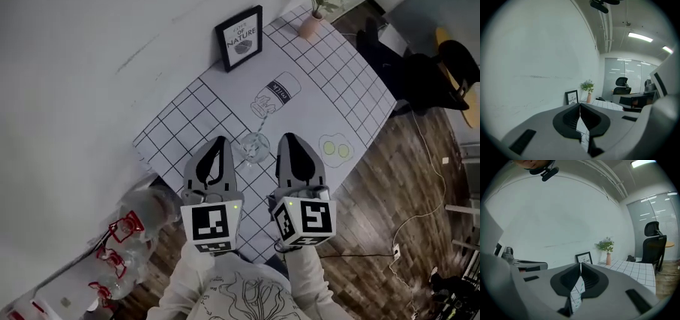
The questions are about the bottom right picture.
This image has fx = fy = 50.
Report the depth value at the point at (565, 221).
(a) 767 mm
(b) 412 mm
(b) 412 mm
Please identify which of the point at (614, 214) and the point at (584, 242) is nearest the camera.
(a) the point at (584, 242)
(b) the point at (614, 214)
(a) the point at (584, 242)
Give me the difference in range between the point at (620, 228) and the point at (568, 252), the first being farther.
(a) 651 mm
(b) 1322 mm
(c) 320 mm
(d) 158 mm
(a) 651 mm
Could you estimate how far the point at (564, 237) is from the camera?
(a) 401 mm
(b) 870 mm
(a) 401 mm
